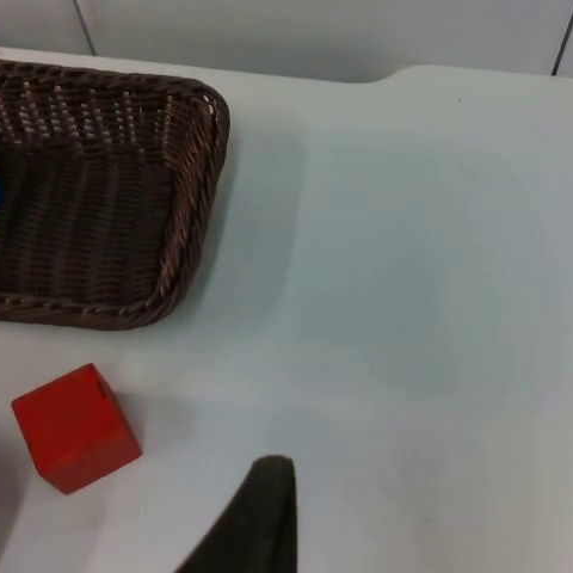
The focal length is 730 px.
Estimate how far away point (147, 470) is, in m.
0.443
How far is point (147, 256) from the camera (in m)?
0.498
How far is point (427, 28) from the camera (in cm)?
57.5
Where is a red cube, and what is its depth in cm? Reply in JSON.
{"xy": [75, 430], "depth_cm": 40.6}
